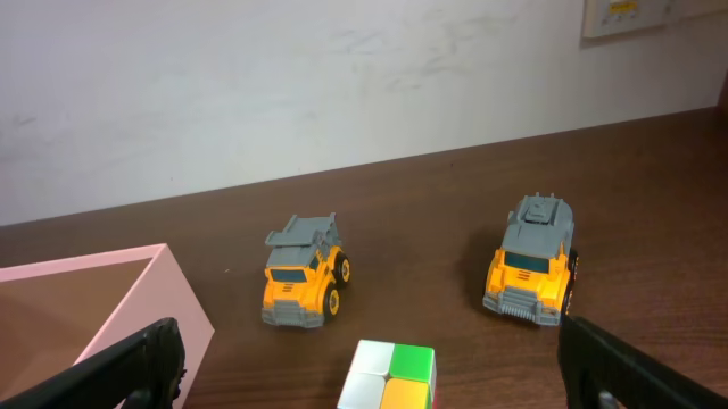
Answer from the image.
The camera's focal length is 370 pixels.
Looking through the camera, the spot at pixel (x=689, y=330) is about 265 mm away.
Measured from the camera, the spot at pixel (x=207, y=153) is 616 mm away.
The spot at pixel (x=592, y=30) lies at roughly 540 mm from the camera.
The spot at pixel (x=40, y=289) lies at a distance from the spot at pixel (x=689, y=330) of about 511 mm.
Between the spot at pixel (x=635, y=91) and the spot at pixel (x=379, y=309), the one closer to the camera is the spot at pixel (x=379, y=309).
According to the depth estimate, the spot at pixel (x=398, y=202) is 497 mm from the camera.
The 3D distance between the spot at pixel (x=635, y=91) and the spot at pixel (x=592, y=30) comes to 133 mm.
